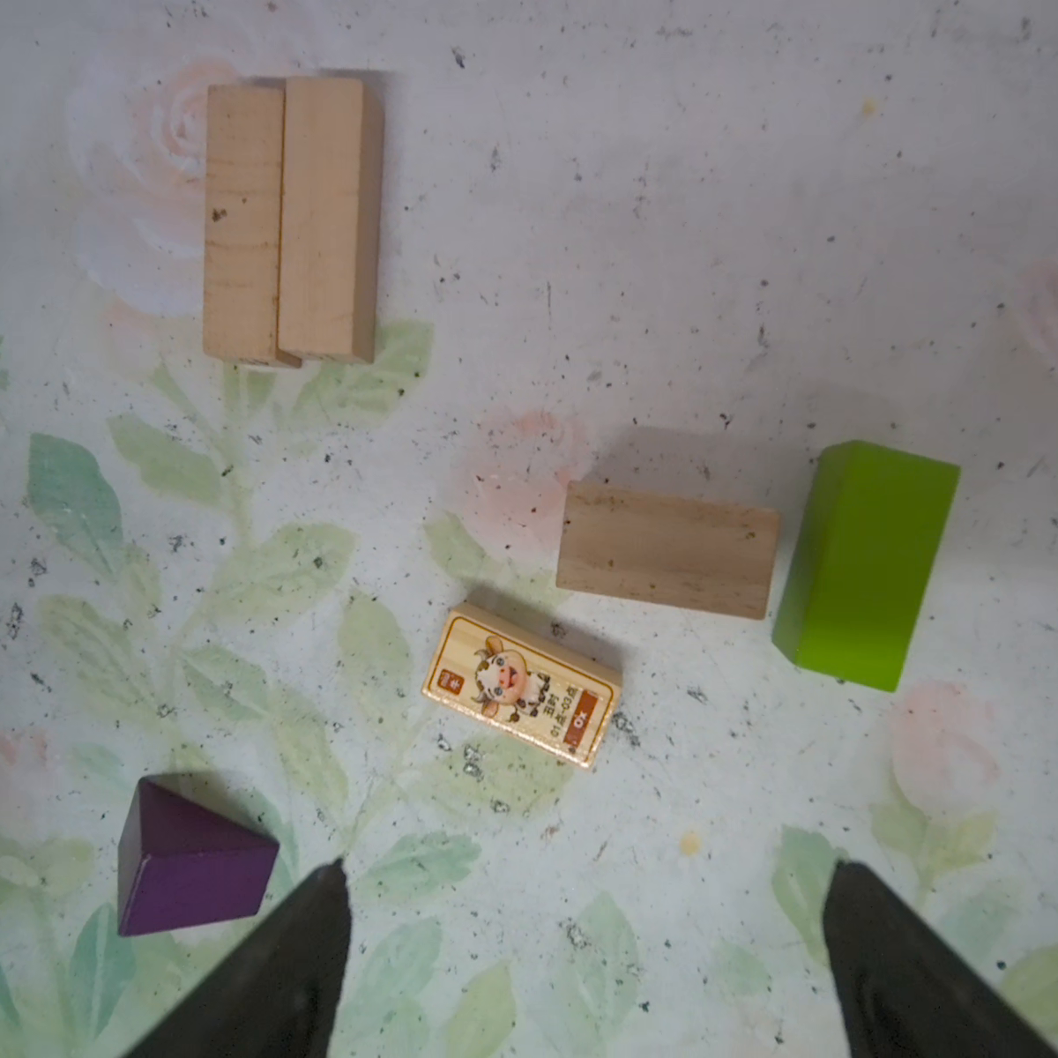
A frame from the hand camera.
<question>Distance of the green block at column 878, row 504 relative to the grained tan block at column 654, row 548, in centimeters?</question>
<answer>6.1 cm</answer>
<question>how long is the grained tan block at column 654, row 548
Give it in centimeters.</question>
<answer>5.9 cm</answer>
